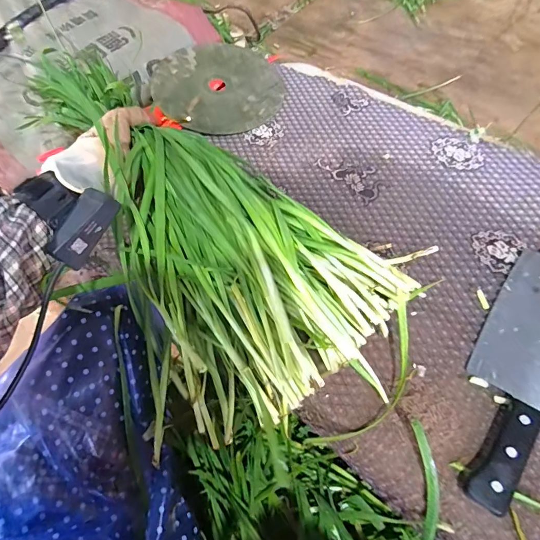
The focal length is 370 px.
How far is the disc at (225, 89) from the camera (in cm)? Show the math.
Endpoints: (149, 89), (285, 89)
Actual size ≈ 21.8 cm
Size in pixels = 285 - 149 = 136 px
Distance from the camera = focal length · actual size / size in pixels = 370 · 21.8 / 136 = 59.3 cm
